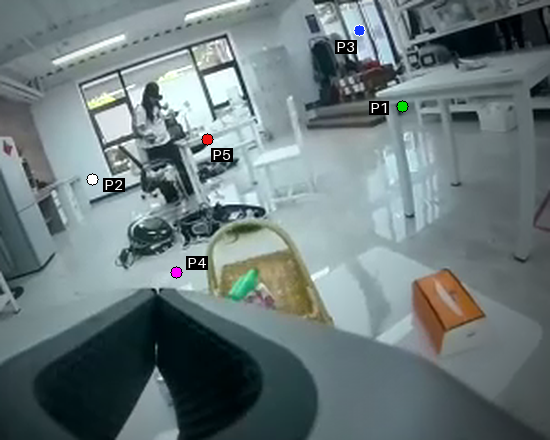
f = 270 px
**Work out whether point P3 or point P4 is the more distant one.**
Point P3.

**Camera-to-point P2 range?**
Around 392 cm.

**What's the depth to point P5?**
Around 234 cm.

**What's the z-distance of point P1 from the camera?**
Around 428 cm.

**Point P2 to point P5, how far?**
Around 291 cm.

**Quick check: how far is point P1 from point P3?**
Around 216 cm.

